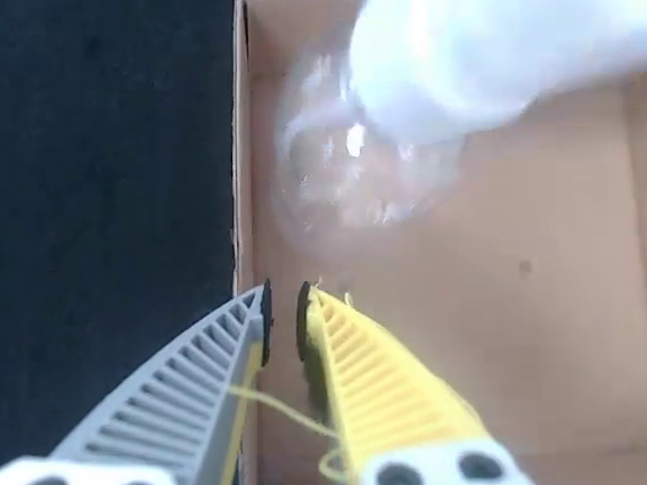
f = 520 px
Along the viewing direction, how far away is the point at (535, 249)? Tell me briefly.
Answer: Looks like 0.193 metres.
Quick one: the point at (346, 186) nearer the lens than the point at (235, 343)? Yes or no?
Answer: no
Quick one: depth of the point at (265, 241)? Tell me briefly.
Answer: About 0.184 metres from the camera.
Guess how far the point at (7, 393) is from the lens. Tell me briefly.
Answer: The depth is 0.167 metres.
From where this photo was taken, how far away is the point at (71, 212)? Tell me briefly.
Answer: Roughly 0.177 metres.
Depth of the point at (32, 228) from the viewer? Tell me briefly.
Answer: It's about 0.175 metres away.
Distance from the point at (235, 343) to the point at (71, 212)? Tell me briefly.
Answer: That's roughly 0.102 metres.
